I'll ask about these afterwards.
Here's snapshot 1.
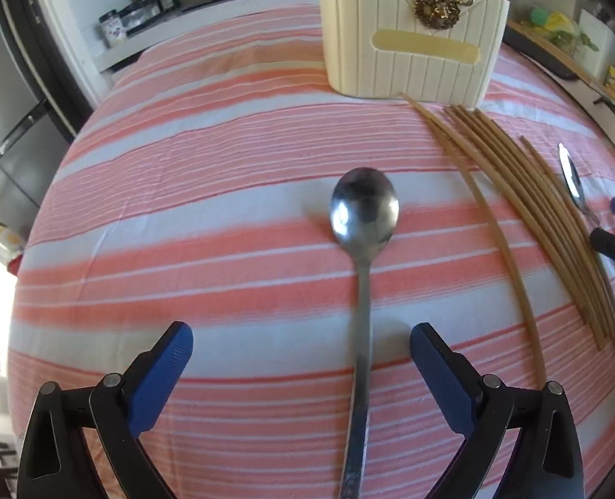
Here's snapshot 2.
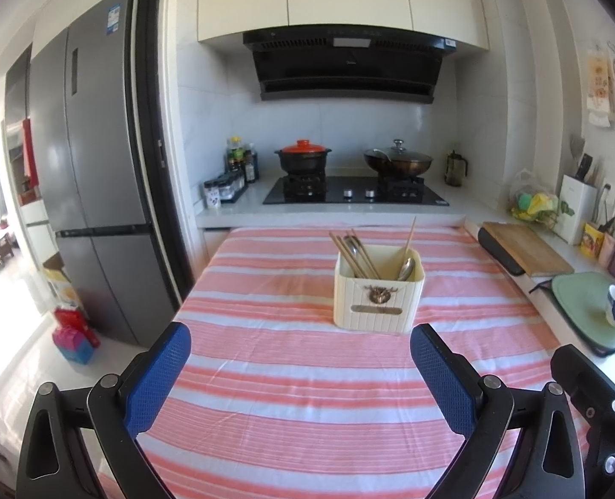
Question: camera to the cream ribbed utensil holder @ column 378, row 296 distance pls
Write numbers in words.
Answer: Forty-four centimetres

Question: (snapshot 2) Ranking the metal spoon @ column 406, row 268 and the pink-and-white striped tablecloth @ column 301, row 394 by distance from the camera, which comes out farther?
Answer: The metal spoon

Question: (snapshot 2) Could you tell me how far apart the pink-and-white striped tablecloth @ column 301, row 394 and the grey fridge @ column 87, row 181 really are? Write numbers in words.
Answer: One hundred fifteen centimetres

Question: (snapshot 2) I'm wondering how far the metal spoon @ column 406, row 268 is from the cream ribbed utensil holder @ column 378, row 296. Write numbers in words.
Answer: Eleven centimetres

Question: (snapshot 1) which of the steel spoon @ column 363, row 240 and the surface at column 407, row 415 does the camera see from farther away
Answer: The steel spoon @ column 363, row 240

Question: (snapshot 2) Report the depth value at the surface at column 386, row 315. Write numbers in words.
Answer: Forty-six centimetres

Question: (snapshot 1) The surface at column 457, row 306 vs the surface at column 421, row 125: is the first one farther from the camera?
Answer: No

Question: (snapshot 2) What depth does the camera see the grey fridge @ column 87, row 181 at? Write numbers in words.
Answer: Eighty centimetres

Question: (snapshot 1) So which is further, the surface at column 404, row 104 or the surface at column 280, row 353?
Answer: The surface at column 404, row 104

